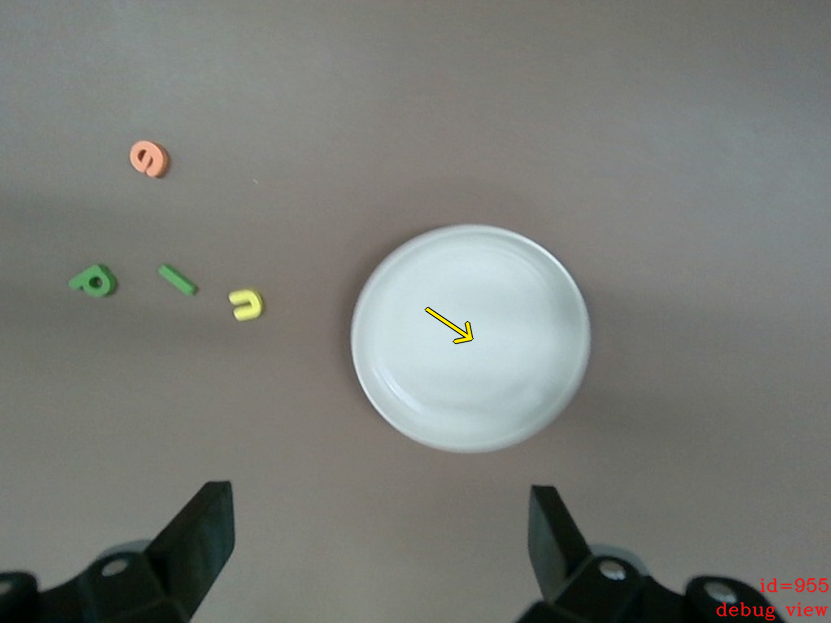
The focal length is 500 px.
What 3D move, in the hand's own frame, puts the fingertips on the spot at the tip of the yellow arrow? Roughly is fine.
right: 2 inches / up: 0 inches / forward: 11 inches
